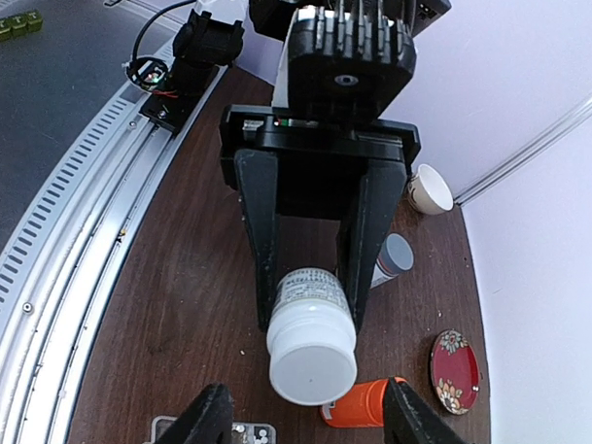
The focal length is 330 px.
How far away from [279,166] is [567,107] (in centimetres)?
86.2

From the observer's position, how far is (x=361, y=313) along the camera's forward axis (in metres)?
0.14

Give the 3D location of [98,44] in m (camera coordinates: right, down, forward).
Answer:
(-0.334, -0.299, 0.431)

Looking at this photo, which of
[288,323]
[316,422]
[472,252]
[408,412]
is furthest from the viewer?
[472,252]

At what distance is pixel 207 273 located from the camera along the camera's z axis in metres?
0.37

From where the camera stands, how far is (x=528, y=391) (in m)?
0.49

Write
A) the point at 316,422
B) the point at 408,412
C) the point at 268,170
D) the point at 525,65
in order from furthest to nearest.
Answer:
the point at 525,65, the point at 316,422, the point at 268,170, the point at 408,412

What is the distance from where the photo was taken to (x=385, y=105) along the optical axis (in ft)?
0.34

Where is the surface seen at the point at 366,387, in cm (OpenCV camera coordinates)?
(7.4, 17.4, 31.2)

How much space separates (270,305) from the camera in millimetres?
133

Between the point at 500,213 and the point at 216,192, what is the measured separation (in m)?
0.72

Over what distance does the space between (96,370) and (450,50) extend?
0.78m

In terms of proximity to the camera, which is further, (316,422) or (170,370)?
(316,422)

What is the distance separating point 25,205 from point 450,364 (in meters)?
0.67

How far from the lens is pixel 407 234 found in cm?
63.0

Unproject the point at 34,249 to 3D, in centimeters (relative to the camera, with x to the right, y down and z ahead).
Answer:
(-27.0, 2.8, 26.6)

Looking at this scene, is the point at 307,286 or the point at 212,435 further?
the point at 307,286

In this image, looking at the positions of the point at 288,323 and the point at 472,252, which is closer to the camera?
the point at 288,323

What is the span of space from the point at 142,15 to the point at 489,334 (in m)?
1.02

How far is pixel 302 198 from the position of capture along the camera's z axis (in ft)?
0.56

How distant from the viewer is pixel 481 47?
1.800 feet

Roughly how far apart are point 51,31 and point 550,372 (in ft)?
3.65

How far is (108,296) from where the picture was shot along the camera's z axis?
29.4 cm
